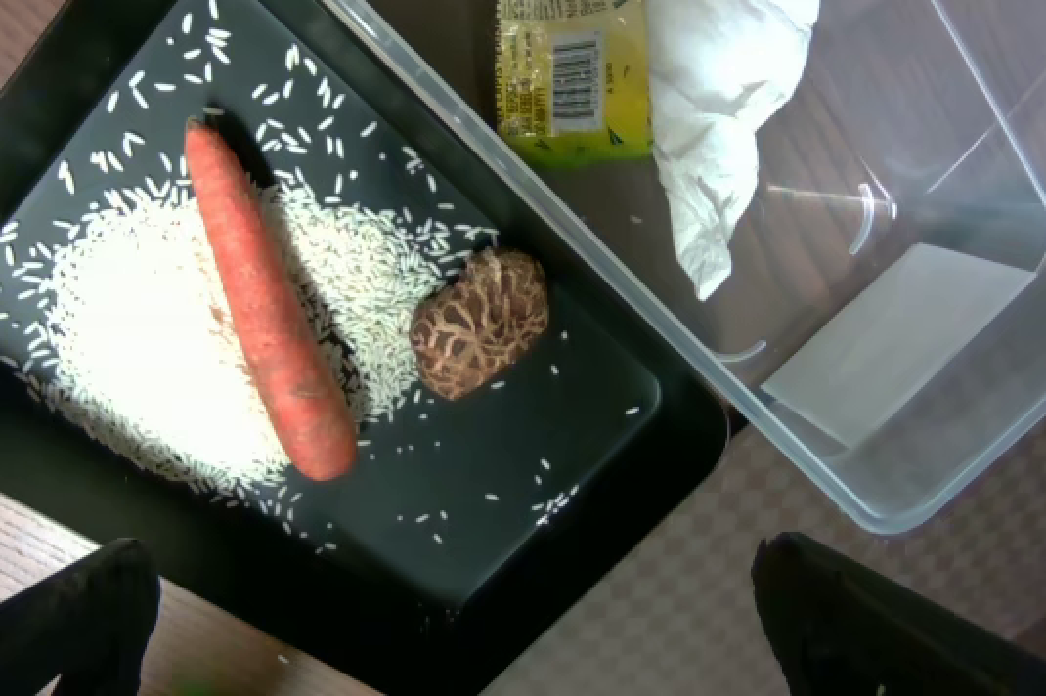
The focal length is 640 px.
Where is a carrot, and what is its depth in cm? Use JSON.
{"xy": [300, 391], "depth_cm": 22.9}
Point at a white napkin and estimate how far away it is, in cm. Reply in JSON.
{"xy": [730, 38], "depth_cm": 21.7}
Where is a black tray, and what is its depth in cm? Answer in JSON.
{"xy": [417, 610], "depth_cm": 30.9}
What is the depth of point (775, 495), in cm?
32.7
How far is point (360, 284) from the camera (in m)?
0.247
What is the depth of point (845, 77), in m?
0.255
